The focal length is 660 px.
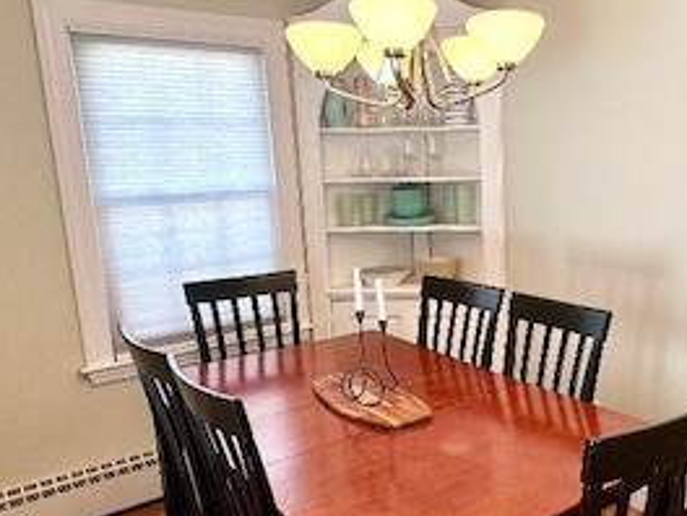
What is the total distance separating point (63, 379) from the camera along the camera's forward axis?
9.63 feet

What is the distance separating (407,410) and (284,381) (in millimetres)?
545

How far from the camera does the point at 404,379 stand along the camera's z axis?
207 centimetres

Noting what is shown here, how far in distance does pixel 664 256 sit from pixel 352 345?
123 centimetres

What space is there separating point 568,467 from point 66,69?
7.83 ft

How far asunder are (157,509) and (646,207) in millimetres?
2411

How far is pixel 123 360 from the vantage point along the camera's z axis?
9.93 feet

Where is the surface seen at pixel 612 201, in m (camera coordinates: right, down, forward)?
(1.10, -0.22, 2.47)

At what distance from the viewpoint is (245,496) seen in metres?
1.40

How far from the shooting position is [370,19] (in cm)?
145

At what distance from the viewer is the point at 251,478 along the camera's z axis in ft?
4.42

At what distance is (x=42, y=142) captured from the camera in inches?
112

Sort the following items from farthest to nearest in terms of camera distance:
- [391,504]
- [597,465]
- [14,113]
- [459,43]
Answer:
[14,113]
[459,43]
[391,504]
[597,465]

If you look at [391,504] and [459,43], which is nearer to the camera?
[391,504]

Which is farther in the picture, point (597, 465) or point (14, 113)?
point (14, 113)

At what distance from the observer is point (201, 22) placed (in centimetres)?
303

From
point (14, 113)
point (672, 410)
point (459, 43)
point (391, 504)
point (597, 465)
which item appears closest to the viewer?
point (597, 465)

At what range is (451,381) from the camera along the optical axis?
201cm

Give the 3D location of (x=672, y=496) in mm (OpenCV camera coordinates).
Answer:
(605, 438, 1075)

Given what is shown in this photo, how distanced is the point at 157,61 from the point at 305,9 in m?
0.71

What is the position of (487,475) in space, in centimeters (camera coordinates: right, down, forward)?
(33, 48, 137)

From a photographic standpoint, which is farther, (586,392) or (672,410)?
(672,410)

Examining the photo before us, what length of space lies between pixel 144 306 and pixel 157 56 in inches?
41.3
